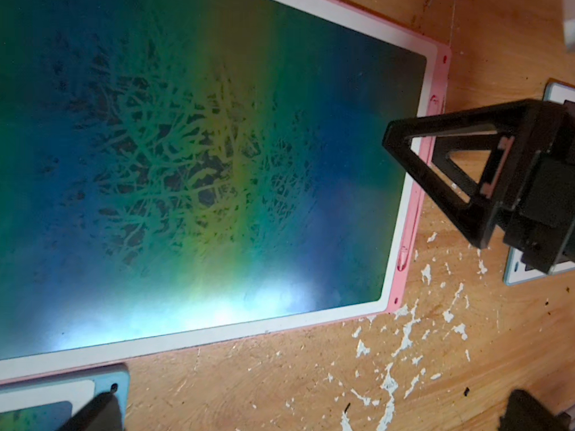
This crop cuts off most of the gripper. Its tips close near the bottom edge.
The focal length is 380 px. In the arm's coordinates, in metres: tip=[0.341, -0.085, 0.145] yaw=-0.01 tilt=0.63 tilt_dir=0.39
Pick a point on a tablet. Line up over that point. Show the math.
Tablet: at (174, 129)
Going straight down, the gripper lands at: (175, 251)
Offset right in the picture ≈ 0.003 m
Offset up in the picture ≈ 0.057 m
Picture right, in the arm's axes = (cos(yaw), sin(yaw)) = (cos(-0.01), sin(-0.01)) = (1.000, -0.010)
Picture up, in the arm's axes = (-sin(yaw), cos(yaw)) = (0.010, 1.000)
Move = offset right * picture right + offset up * picture up = 0.003 * (1.000, -0.010) + 0.057 * (0.010, 1.000) = (0.004, 0.057) m
Target = tip + move = (0.341, -0.085) + (0.004, 0.057) = (0.345, -0.028) m
Distance to move = sqrt(0.004^2 + 0.057^2) = 0.057 m
Lined up before the move (within 0.02 m)? 0.057 >= 0.02, so no
